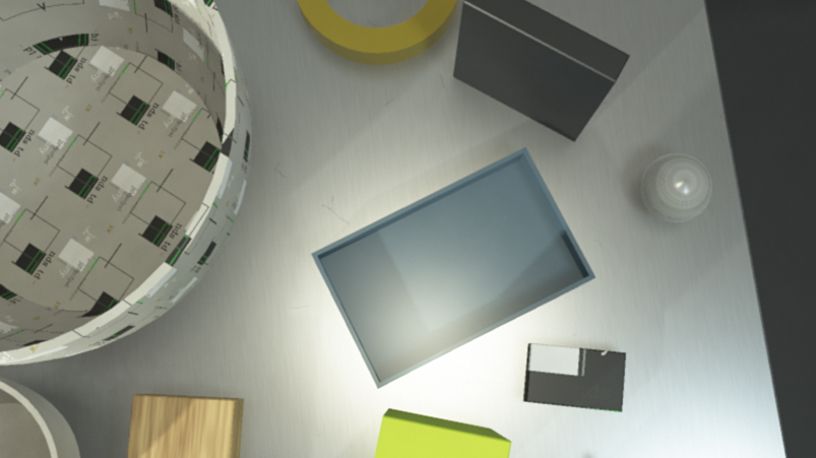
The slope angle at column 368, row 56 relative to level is 88°.
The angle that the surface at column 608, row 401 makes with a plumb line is 90°.
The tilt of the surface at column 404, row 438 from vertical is 90°.
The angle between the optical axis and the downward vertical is 9°.
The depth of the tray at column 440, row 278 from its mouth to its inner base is 2.0 cm.
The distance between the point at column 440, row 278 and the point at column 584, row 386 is 11.0 cm.
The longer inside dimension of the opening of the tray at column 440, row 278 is 14.3 cm.
